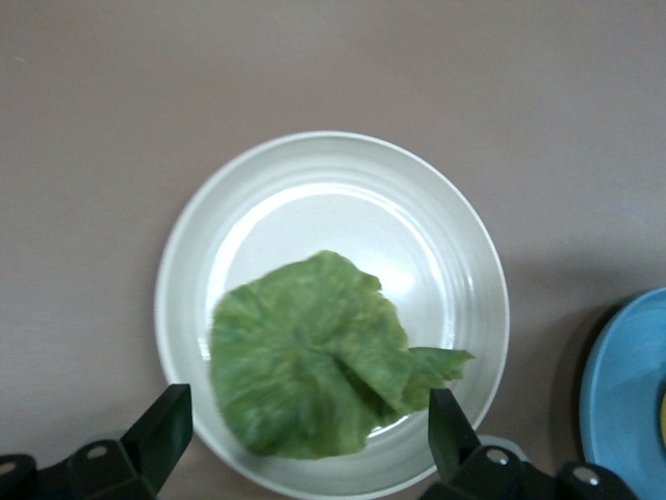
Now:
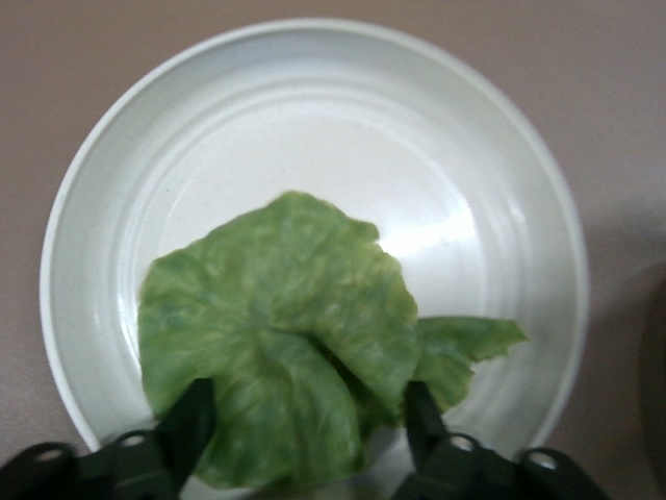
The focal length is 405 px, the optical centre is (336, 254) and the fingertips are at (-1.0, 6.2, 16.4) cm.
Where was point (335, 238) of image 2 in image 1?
[352, 286]
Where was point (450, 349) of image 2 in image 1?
[428, 366]
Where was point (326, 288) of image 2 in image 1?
[346, 321]
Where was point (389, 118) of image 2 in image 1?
[389, 199]
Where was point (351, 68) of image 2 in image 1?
[367, 160]
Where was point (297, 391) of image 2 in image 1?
[321, 393]
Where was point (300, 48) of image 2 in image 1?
[333, 144]
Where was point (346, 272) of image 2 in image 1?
[359, 311]
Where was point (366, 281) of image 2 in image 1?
[373, 318]
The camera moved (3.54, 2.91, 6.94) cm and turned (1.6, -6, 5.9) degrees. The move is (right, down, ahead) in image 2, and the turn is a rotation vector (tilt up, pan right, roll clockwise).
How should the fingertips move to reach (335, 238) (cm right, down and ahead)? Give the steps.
Match in image 1: (352, 286)
Lens distortion: small
Corrected for the turn = (352, 286) rotated by (-1.6, 6, -5.9) degrees = (399, 294)
Shift in x = 399 - 335 = 64 px
Pixels from centre = 399 - 336 = 63 px
Depth = (focal length * move right - pixels from centre * move ahead) / shift = (405 * 3.54 - 63 * 6.94) / 64 = (1433.7 - 437.22) / 64 = 996.48 / 64 = 15.6 cm
Right of the camera = (x - centre x) * depth / focal length = (335 - 336) * 15.6 / 405 = 0.0 cm
Down from the camera = (y - centre y) * depth / focal length = (238 - 254) * 15.6 / 405 = -0.6 cm
Offset = (right, down, depth) - fingertips = (0.0, -0.6, 15.6) - (-1.0, 6.2, 16.4) = (1.0, -6.8, -0.8) cm
If I closed now, would that point be between the fingertips? no
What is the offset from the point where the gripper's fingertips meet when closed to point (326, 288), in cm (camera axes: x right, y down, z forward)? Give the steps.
Match in image 1: (346, 321)
Lens distortion: small
Corrected for the turn = (346, 321) rotated by (-1.6, 6, -5.9) degrees = (396, 330)
Shift in x = 396 - 326 = 70 px
Pixels from centre = 396 - 336 = 60 px
Depth = (focal length * move right - pixels from centre * move ahead) / shift = (405 * 3.54 - 60 * 6.94) / 70 = (1433.7 - 416.4) / 70 = 1017.3 / 70 = 14.5 cm
Right of the camera = (x - centre x) * depth / focal length = (326 - 336) * 14.5 / 405 = -0.4 cm
Down from the camera = (y - centre y) * depth / focal length = (288 - 254) * 14.5 / 405 = 1.2 cm
Offset = (right, down, depth) - fingertips = (-0.4, 1.2, 14.5) - (-1.0, 6.2, 16.4) = (0.6, -5.0, -1.9) cm
If I closed now, would that point be between the fingertips? no
